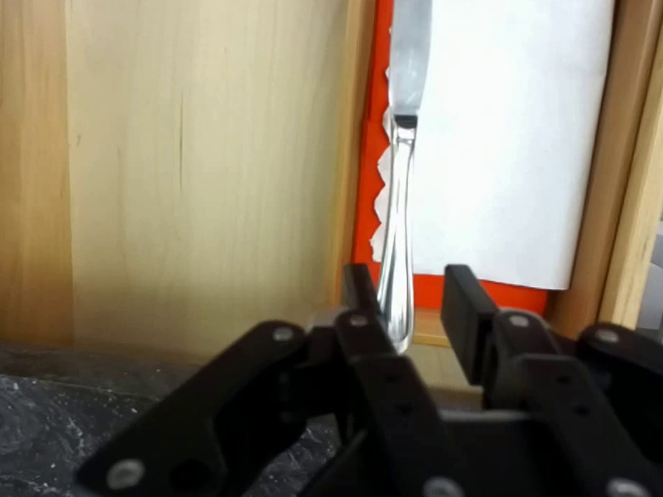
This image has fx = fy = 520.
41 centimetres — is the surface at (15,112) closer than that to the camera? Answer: yes
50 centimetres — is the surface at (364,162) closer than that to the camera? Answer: yes
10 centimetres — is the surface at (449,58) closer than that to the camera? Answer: no
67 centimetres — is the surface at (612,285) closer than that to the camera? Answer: yes
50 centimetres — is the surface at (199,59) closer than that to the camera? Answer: yes
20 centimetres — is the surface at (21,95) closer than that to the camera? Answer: no
